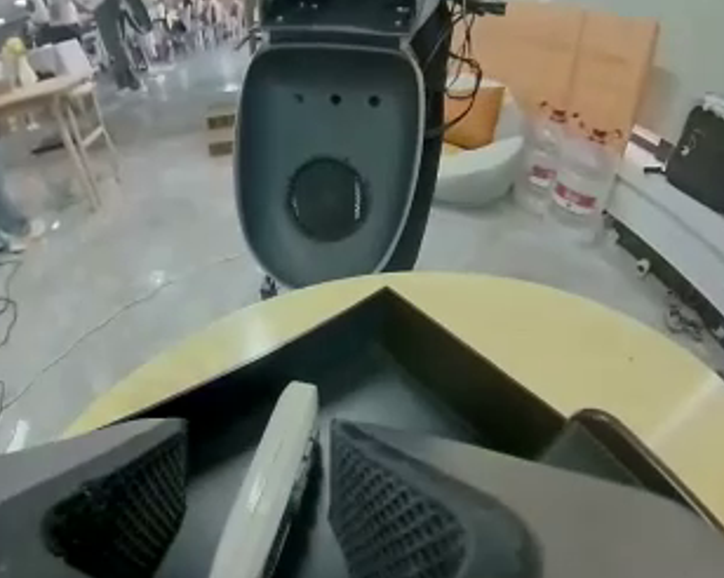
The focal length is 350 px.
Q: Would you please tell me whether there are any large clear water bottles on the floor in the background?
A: Yes, there are large clear bottles standing on the floor at the back right.
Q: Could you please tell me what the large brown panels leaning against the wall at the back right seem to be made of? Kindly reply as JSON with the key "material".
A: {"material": "cardboard"}
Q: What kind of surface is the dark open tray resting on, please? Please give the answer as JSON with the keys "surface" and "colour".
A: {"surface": "round-edged tabletop", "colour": "pale yellow"}
Q: What's the camera's distance to the black square container at (443,348), in m?
A: 0.24 m
